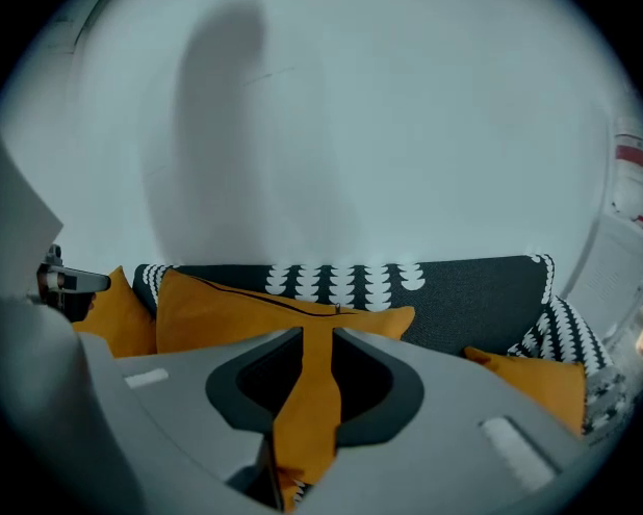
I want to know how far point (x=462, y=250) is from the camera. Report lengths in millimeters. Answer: 281 millimeters.
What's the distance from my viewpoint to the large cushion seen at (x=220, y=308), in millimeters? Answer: 247 millimeters.
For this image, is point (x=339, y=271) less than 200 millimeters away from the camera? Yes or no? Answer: No.
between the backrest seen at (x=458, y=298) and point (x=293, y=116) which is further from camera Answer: The backrest seen at (x=458, y=298).
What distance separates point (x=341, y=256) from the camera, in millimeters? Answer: 328 millimeters.
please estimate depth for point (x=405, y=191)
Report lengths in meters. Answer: 0.250 meters.
